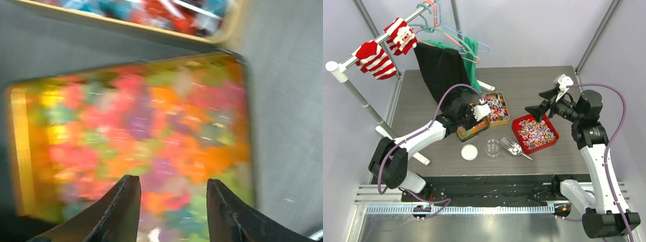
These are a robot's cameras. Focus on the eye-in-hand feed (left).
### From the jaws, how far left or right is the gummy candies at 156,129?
1.4 cm left.

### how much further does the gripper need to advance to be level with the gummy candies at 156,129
Around 7.8 cm.

